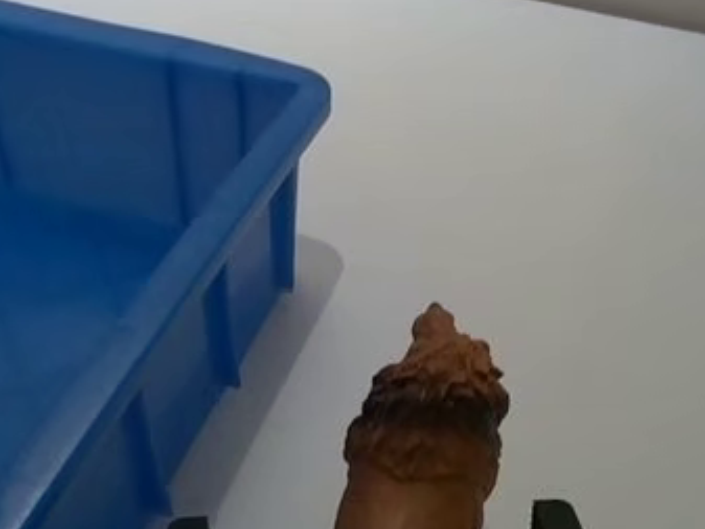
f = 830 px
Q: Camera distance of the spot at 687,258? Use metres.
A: 0.31m
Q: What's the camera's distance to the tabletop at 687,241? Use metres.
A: 0.32m
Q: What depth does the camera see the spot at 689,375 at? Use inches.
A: 11in
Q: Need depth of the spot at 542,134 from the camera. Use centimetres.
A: 37cm
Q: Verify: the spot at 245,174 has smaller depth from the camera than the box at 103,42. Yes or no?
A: yes
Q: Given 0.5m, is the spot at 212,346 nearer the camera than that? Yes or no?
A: yes
